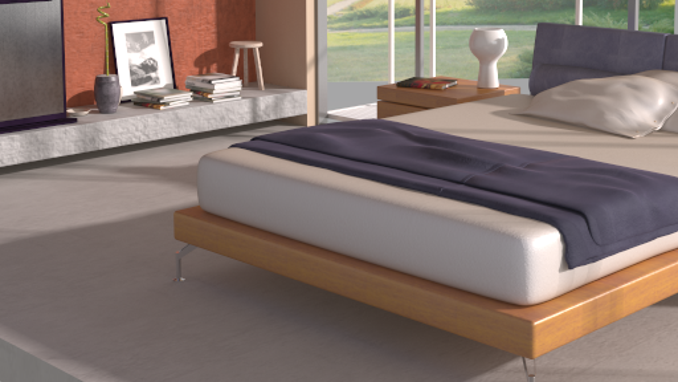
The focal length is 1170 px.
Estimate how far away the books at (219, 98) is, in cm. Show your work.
Edges: (192, 98), (241, 98)
Actual size: about 33.9 cm
Size in the image = 241 - 192 = 49 px
Depth = focal length * actual size / size in the image = 1170 * 33.9 / 49 = 809.4 cm
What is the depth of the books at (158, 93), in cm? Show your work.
Edges: (133, 97), (190, 92)
Actual size: about 38.5 cm
Size in the image = sqrt((190 - 133)^2 + (97 - 92)^2) = 57 px
Depth = focal length * actual size / size in the image = 1170 * 38.5 / 57 = 790.3 cm
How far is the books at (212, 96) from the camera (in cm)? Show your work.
Edges: (192, 96), (240, 96)
Actual size: about 33.7 cm
Size in the image = 240 - 192 = 48 px
Depth = focal length * actual size / size in the image = 1170 * 33.7 / 48 = 821.4 cm
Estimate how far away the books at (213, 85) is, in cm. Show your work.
Edges: (185, 84), (242, 84)
Actual size: about 39.6 cm
Size in the image = 242 - 185 = 57 px
Depth = focal length * actual size / size in the image = 1170 * 39.6 / 57 = 812.8 cm
